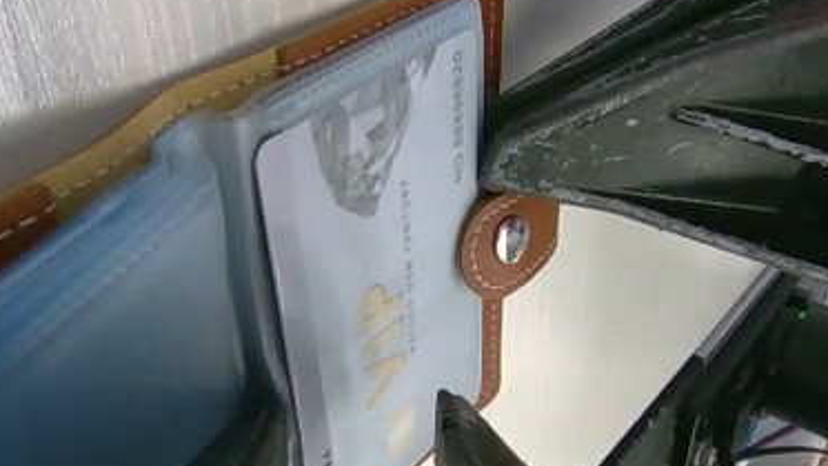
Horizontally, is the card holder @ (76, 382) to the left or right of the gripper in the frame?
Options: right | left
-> left
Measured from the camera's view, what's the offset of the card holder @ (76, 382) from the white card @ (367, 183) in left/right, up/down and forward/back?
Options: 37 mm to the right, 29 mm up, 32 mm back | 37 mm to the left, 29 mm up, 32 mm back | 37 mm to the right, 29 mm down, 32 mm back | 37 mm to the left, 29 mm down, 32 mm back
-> 37 mm to the left, 29 mm down, 32 mm back
